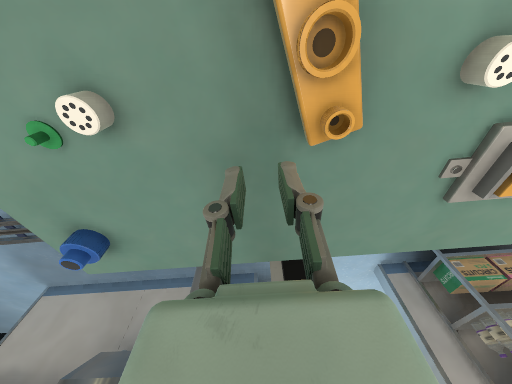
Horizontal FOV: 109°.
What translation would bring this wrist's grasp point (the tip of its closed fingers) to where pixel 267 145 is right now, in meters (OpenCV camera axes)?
(0.007, -0.044, 0.050)

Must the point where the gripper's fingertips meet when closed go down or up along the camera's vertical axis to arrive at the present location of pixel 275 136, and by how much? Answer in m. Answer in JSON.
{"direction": "up", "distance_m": 0.052}

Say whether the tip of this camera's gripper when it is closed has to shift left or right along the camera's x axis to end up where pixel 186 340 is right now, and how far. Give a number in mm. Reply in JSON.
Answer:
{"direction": "left", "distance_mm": 22}

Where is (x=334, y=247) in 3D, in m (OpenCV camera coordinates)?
(0.128, 0.091, 0.297)

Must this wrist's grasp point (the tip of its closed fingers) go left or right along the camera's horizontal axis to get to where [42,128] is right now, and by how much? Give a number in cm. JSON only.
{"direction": "left", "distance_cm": 20.4}

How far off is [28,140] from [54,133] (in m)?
0.018

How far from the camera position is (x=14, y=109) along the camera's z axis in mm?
162

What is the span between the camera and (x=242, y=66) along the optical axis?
0.475 ft

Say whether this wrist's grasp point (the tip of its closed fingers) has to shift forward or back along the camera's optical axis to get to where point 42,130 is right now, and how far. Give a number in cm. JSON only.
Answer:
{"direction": "forward", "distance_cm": 3.5}

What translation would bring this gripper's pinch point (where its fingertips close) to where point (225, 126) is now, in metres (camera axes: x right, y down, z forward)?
(-0.033, -0.059, 0.037)

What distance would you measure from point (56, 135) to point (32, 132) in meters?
0.021

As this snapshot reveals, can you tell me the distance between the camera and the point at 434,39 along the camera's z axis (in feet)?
0.447

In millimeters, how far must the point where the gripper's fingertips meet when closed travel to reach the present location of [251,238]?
162

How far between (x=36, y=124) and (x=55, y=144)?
0.78 inches

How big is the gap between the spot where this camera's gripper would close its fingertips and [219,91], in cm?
9.2

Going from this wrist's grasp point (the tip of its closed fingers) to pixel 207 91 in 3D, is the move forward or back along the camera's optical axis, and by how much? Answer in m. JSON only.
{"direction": "forward", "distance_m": 0.019}

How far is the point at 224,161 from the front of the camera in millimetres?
197

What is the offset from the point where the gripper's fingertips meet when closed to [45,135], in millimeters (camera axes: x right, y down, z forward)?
(-203, -50, 35)

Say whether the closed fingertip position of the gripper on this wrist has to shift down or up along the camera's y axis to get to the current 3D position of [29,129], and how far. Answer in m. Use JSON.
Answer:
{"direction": "up", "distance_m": 0.055}

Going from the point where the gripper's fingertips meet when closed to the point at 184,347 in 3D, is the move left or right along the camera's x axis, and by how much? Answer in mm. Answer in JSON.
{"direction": "left", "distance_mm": 22}
